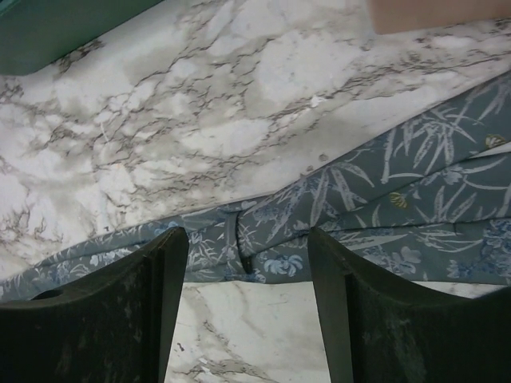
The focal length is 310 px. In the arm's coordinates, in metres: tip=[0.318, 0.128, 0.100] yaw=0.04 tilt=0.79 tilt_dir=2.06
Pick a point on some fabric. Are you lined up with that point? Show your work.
Fabric: pixel (417, 207)
Spot straight below the gripper: (293, 204)
Gap right in the image ~ 0.078 m
Gap up in the image ~ 0.002 m
Image right, in the arm's axes = (cos(yaw), sin(yaw)) = (cos(0.04), sin(0.04)) = (0.999, 0.040)
Image up, in the arm's axes = (-sin(yaw), cos(yaw)) = (-0.040, 0.999)
Move = gap right * image right + gap up * image up = 0.078 * (0.999, 0.040) + 0.002 * (-0.040, 0.999) = (0.078, 0.005) m
Goal = tip + move = (0.318, 0.128) + (0.078, 0.005) = (0.396, 0.133) m
Distance to move = sqrt(0.078**2 + 0.005**2) = 0.078 m
Lined up (within 0.02 m)? 0.078 >= 0.02, so no
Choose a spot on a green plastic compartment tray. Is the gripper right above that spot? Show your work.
Green plastic compartment tray: pixel (40, 29)
Spot straight below the gripper: (293, 204)
Gap right in the image ~ -0.171 m
Gap up in the image ~ 0.125 m
Image right, in the arm's axes = (cos(yaw), sin(yaw)) = (cos(0.04), sin(0.04)) = (0.999, 0.040)
Image up, in the arm's axes = (-sin(yaw), cos(yaw)) = (-0.040, 0.999)
Move = gap right * image right + gap up * image up = -0.171 * (0.999, 0.040) + 0.125 * (-0.040, 0.999) = (-0.176, 0.118) m
Goal = tip + move = (0.318, 0.128) + (-0.176, 0.118) = (0.142, 0.246) m
Distance to move = sqrt((-0.176)**2 + 0.118**2) = 0.212 m
Lined up (within 0.02 m)? 0.212 >= 0.02, so no
